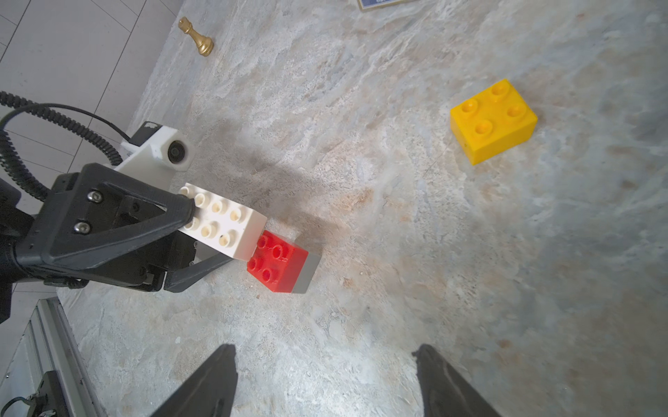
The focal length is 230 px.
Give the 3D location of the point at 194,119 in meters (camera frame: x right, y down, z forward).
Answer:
(-0.200, -0.147, 0.363)

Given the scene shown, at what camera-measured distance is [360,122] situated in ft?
0.676

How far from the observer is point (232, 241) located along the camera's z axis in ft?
0.492

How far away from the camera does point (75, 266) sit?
153 millimetres

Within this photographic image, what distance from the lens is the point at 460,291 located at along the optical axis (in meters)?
0.139

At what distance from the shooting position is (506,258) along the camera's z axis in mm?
132

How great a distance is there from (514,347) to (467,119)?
0.397 feet

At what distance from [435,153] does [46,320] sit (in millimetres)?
717

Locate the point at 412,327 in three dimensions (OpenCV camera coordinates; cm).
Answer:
(5.5, 6.2, 14.6)

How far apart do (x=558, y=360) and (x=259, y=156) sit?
273 millimetres

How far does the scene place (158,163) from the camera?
224 mm

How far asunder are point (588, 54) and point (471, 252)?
0.127 m

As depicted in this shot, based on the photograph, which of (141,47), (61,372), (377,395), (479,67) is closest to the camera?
(377,395)

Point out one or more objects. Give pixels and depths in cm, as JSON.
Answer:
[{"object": "white brick", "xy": [223, 220], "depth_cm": 15.5}]

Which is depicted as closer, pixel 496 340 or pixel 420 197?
pixel 496 340

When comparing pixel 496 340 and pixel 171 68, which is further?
pixel 171 68

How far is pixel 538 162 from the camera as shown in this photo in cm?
13.6

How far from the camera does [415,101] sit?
0.185 meters
